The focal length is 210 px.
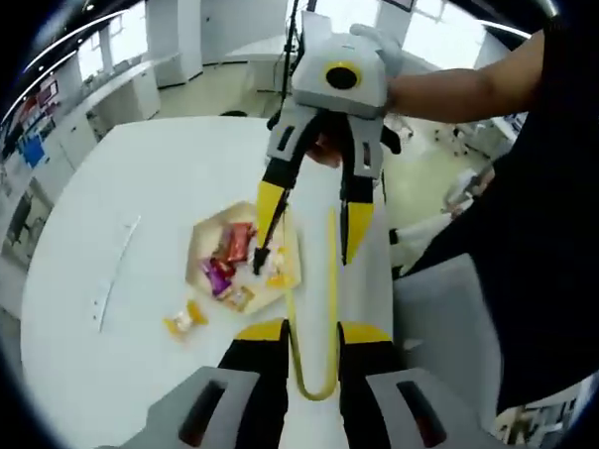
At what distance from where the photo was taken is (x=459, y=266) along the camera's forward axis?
0.848 ft

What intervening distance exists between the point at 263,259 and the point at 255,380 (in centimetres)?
29.8

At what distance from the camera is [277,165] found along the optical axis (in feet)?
0.523

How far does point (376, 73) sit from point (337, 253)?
320 mm

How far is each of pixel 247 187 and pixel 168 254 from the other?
0.229m

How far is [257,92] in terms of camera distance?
97.36 inches

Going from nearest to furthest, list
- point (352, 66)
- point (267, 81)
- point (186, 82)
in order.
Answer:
point (352, 66)
point (267, 81)
point (186, 82)

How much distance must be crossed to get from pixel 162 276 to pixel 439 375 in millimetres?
531

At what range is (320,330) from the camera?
312 mm

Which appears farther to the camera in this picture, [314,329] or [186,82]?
[186,82]

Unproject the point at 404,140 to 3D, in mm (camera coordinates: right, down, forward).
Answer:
(1239, -1025, 2149)

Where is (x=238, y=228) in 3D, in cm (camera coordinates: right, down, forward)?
(-11.2, 0.7, 37.3)

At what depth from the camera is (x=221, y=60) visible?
3329 mm

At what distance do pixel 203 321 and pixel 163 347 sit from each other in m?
0.100

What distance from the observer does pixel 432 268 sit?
30.7 centimetres

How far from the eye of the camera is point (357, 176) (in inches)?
6.21

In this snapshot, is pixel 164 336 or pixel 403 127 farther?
pixel 403 127

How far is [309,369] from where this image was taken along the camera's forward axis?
274mm

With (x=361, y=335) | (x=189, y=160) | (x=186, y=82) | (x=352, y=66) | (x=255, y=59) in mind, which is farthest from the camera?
(x=186, y=82)

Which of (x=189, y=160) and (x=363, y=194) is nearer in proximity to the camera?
(x=363, y=194)

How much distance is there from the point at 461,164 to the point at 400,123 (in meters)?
1.018

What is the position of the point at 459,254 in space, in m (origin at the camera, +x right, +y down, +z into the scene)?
(0.269, 0.049, 0.276)

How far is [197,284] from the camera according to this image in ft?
1.049
